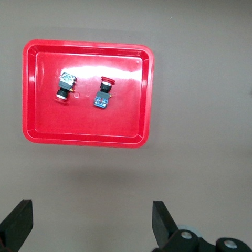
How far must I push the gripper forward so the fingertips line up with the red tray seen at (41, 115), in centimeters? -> 39.6
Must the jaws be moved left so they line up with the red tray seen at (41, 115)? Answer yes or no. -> yes
